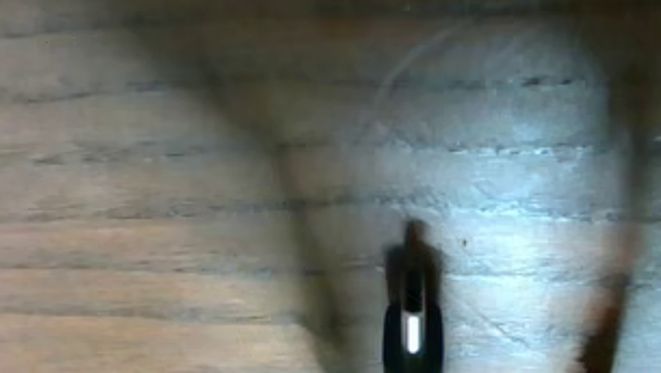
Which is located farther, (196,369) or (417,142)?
(196,369)

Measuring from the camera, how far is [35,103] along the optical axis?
0.068 m

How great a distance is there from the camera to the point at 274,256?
80 millimetres

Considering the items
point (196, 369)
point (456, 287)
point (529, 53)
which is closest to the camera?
point (529, 53)

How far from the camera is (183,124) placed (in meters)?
0.067

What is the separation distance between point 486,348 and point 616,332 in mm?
16

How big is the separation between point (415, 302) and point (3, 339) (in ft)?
0.200

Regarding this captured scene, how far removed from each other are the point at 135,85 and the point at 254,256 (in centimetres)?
2.5

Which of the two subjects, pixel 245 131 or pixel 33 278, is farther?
pixel 33 278

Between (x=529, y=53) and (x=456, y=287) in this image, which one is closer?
(x=529, y=53)

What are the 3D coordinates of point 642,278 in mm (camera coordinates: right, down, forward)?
(34, 10, 72)

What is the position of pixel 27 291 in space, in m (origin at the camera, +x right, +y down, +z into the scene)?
(-0.037, 0.013, 0.094)

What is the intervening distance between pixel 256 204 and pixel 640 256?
0.131 feet

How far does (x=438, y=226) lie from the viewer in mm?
71

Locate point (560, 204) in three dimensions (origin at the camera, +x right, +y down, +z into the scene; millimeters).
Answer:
(22, 2, 66)

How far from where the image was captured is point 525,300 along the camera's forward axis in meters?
0.079

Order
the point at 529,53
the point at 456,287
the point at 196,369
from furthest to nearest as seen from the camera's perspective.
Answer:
the point at 196,369 → the point at 456,287 → the point at 529,53

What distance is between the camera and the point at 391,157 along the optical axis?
2.57 inches

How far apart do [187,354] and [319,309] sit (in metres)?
0.024

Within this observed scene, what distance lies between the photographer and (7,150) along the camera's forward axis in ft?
0.242

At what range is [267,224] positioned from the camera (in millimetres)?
76

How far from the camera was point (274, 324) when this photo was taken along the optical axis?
0.091 metres
